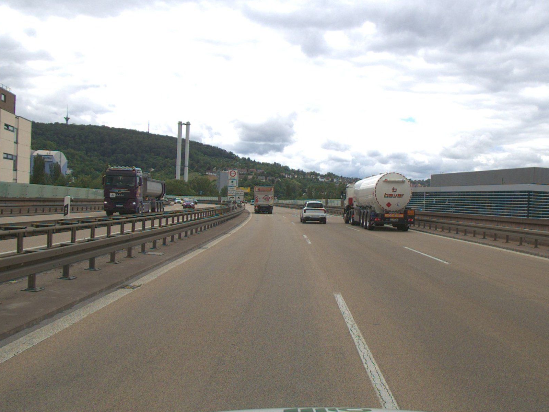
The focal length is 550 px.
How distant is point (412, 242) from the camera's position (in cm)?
2271

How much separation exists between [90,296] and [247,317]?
287 centimetres

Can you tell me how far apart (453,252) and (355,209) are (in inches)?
870

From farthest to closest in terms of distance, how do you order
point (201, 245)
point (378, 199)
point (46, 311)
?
point (378, 199) > point (201, 245) > point (46, 311)

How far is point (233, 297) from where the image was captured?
9.08 meters

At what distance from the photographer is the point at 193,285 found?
1041 cm

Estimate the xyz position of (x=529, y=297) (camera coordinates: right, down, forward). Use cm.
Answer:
(441, 151, 942)

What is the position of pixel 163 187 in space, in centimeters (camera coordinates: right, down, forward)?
(-1037, -164, 5242)

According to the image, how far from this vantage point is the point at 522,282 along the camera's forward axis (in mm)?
11319

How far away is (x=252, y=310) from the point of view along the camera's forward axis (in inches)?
312

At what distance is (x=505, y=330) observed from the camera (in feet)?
22.6

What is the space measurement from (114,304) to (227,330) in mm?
2438

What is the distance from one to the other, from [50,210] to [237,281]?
3845 cm

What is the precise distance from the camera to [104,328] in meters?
6.83

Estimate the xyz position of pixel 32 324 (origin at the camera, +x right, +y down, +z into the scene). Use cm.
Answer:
(-294, 137, 687)

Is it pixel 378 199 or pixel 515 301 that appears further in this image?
pixel 378 199

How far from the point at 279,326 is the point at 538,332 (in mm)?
3238

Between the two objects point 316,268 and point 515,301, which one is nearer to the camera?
point 515,301

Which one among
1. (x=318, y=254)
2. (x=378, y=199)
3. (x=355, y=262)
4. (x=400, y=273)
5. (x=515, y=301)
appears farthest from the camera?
(x=378, y=199)

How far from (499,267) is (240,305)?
8.44 metres

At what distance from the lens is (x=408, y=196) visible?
31.8 metres

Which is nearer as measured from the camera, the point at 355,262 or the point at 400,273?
the point at 400,273

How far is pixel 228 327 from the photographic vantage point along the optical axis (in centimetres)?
694
